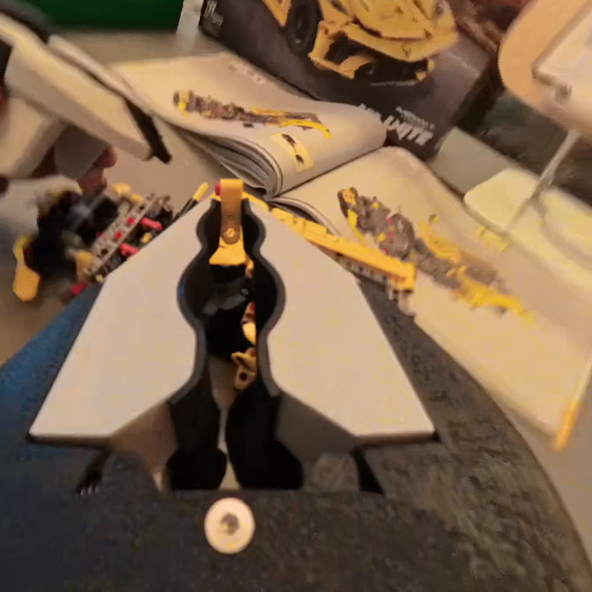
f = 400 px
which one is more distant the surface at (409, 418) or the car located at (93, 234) the car located at (93, 234)
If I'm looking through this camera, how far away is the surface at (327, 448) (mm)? 71 millimeters
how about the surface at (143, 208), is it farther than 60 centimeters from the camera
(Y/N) N
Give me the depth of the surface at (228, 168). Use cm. 36.3 centimeters
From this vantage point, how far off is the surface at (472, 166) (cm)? 53.3 centimeters
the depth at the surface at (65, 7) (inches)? 15.9 inches
